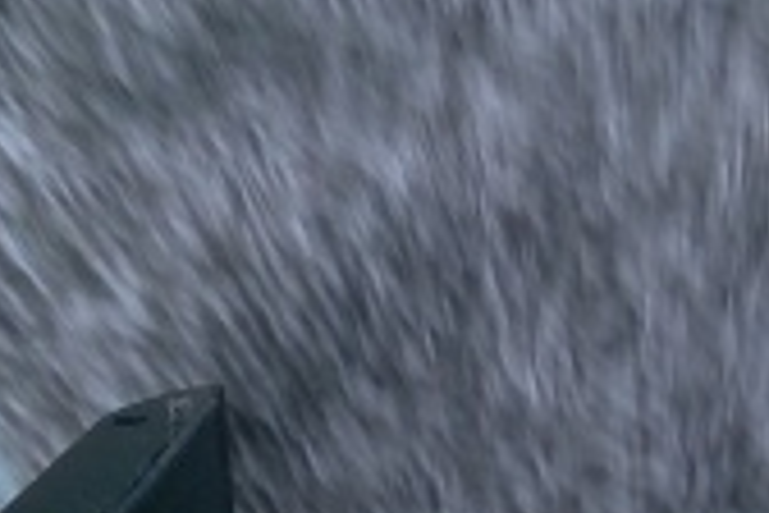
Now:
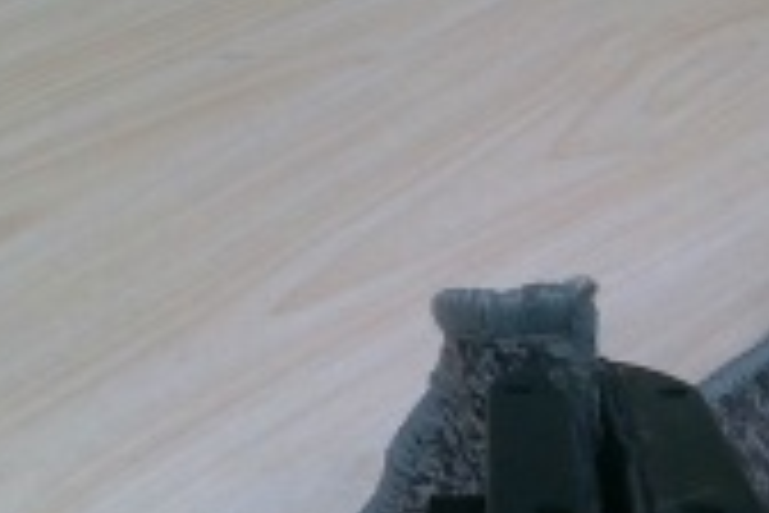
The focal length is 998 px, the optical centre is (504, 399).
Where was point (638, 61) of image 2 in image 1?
out of view
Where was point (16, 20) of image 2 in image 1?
out of view
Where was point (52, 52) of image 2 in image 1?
out of view
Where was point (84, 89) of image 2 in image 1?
out of view
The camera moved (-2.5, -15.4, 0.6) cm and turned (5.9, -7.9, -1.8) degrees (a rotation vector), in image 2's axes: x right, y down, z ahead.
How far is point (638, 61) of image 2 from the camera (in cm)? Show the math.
In image 1: out of view, so can't triangulate
Depth ≈ 24.6 cm
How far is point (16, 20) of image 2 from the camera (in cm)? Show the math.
In image 1: out of view, so can't triangulate
Depth ≈ 25.5 cm
